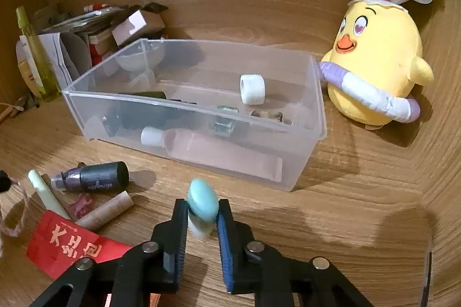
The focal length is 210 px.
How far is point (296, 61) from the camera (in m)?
0.233
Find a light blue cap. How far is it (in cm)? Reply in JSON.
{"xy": [202, 205], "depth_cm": 10.8}
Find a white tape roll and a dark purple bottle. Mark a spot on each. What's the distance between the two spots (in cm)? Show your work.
White tape roll: at (252, 90), depth ~ 24.4 cm
Dark purple bottle: at (93, 179), depth ~ 18.0 cm
Gap in the image plane ~ 19.2 cm
Depth gap = 24.4 - 18.0 = 6.4 cm
Straight-line distance = sqrt(gap in the image plane**2 + depth gap**2) = sqrt(19.2**2 + 6.4**2) = 20.2 cm
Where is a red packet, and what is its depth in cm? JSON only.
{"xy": [72, 249], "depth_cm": 13.6}
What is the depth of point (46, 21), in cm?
33.2
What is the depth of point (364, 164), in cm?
19.0
